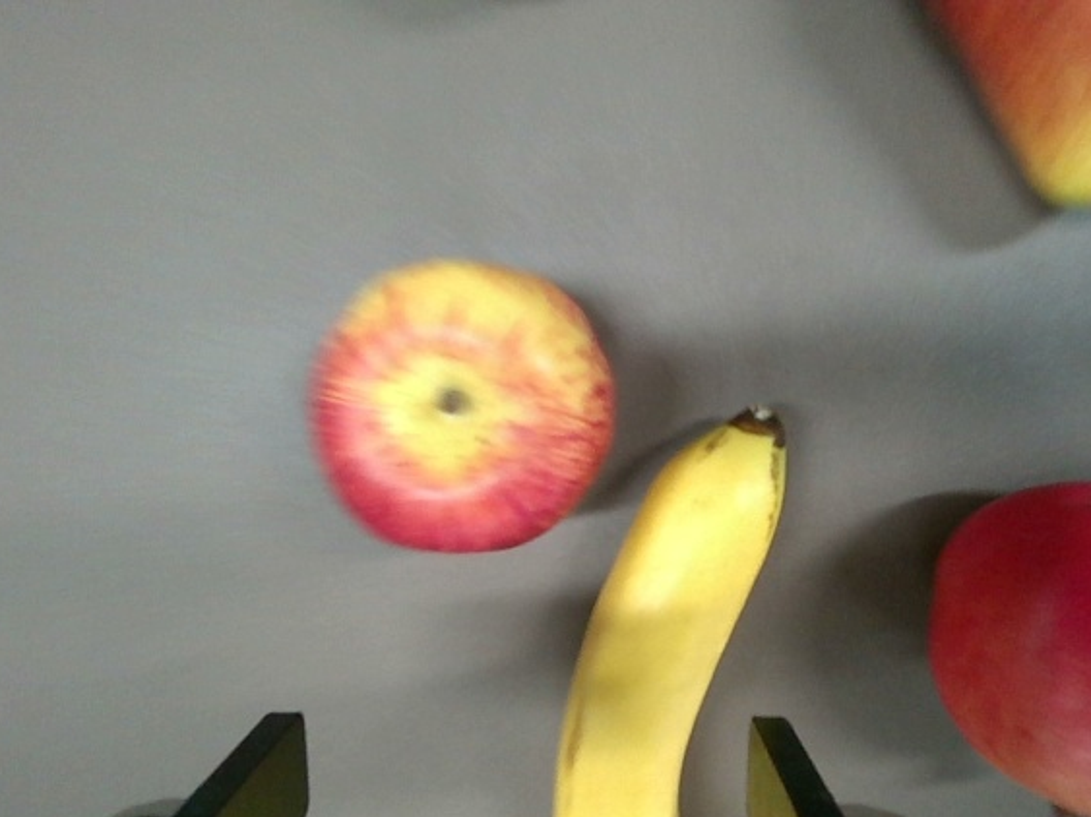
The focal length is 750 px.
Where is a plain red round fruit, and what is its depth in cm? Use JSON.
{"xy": [1072, 647], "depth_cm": 15.5}
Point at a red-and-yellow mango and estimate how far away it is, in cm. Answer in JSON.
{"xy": [1080, 86], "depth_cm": 16.1}
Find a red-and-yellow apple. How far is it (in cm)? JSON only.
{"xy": [462, 405], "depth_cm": 16.5}
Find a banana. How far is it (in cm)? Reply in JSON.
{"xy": [669, 639], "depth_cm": 19.5}
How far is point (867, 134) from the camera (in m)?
0.205
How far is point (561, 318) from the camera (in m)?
0.168
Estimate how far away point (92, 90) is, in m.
0.228
